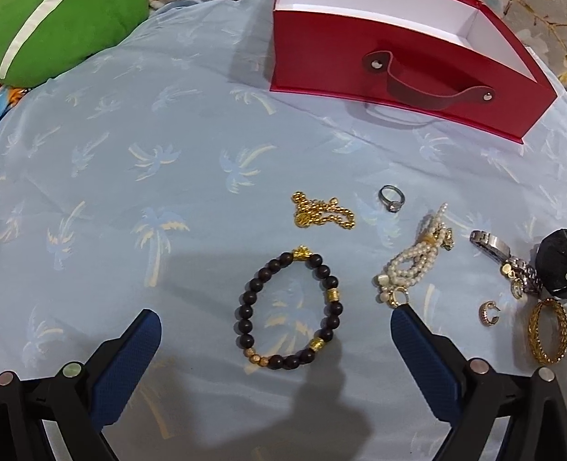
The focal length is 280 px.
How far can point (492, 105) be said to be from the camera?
22.1 cm

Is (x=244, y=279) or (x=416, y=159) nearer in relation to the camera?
(x=244, y=279)

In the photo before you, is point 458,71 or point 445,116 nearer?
point 458,71

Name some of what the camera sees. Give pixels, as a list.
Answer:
- dark bead bracelet [289,306]

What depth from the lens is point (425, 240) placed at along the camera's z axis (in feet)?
0.56

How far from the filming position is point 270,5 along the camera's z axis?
349 mm

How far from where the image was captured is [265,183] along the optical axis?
0.650 feet

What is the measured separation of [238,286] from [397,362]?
0.10 metres

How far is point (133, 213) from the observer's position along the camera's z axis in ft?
0.60

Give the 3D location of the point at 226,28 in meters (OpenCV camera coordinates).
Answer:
(-0.082, -0.299, 0.331)

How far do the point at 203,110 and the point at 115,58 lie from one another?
0.827ft

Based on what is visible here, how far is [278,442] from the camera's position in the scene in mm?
117

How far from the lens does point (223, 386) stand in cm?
13.1

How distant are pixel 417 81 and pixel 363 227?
0.17 m

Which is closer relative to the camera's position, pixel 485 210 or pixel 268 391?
pixel 268 391

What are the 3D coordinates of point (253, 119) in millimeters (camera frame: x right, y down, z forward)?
(-26, -98, 232)

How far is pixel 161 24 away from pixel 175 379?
0.51 metres

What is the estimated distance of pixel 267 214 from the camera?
18.6cm
